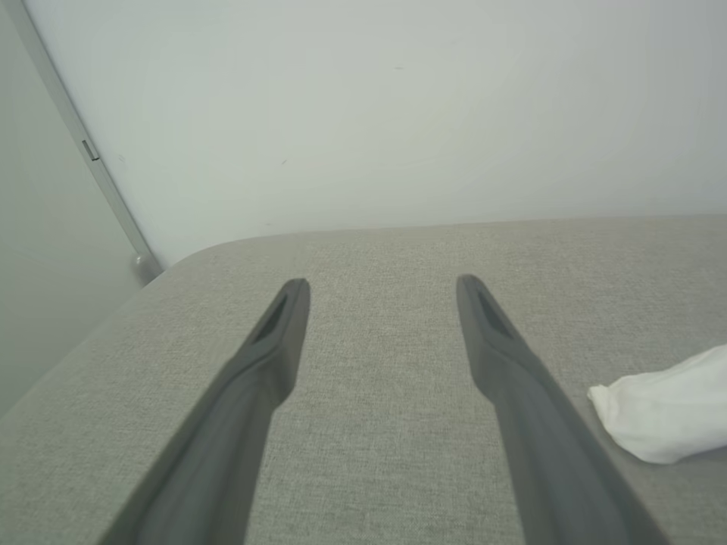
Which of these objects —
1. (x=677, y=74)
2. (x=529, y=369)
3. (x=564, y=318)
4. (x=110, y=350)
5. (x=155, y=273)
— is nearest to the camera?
(x=529, y=369)

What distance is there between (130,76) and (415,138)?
46.1 centimetres

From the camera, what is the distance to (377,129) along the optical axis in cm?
55.6

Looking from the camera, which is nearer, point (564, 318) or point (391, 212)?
point (564, 318)

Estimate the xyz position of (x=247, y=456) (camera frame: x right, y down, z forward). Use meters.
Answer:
(-0.021, 0.033, 0.070)

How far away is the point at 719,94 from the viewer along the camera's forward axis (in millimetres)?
420

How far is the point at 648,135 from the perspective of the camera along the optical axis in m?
0.468

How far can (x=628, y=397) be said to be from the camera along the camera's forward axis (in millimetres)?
181

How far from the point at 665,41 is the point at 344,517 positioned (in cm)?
61.0

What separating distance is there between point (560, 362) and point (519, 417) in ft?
0.610

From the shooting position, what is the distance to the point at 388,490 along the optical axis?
7.32 inches

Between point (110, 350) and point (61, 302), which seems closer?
point (110, 350)

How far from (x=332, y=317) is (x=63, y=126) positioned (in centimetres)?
63.1

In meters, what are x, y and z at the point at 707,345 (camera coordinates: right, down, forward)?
(0.215, 0.047, 0.206)

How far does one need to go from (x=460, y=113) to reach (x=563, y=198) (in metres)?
0.210

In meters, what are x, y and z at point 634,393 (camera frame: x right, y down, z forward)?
(0.143, 0.065, 0.181)

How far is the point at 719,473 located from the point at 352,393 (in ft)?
0.636

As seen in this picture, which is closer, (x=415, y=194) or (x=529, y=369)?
(x=529, y=369)

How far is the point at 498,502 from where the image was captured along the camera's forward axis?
6.65 inches

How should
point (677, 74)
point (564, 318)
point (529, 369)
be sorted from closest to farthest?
point (529, 369)
point (564, 318)
point (677, 74)

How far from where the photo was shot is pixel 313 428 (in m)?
0.224

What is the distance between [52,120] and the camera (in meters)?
0.612

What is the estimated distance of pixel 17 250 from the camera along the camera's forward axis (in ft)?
1.844
